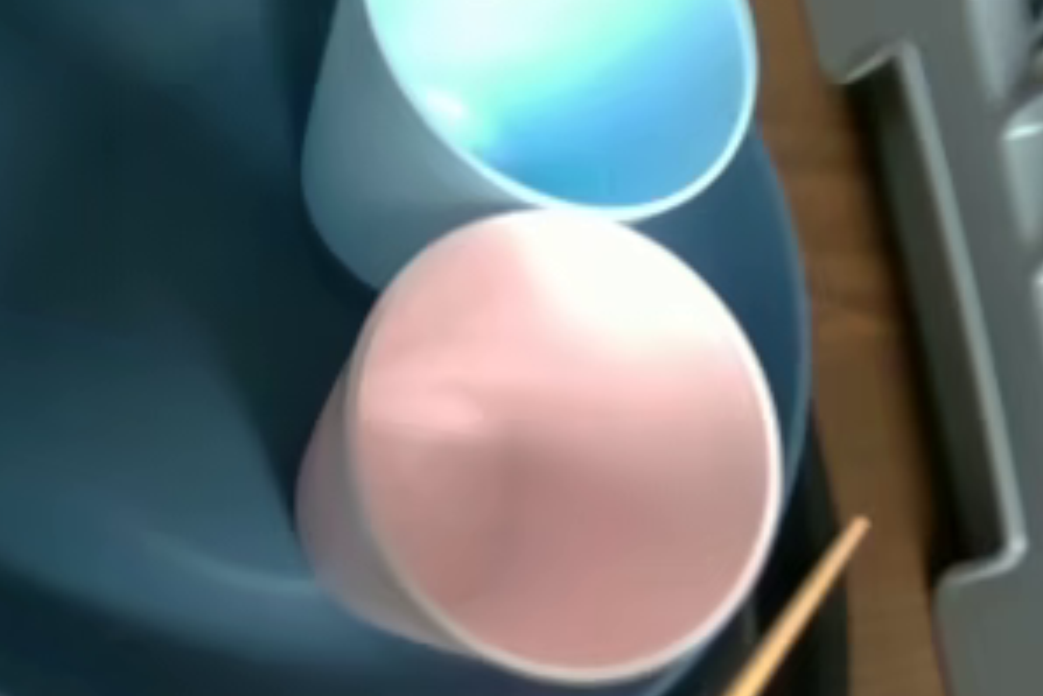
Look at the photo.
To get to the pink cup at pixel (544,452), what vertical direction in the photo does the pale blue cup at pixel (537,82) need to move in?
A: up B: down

B

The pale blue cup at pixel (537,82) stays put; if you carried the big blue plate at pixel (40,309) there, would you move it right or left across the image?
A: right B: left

A

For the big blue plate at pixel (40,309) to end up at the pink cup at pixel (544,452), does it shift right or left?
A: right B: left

A

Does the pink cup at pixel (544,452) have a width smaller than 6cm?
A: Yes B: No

B

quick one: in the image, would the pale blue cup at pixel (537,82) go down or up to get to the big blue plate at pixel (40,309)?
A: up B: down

B

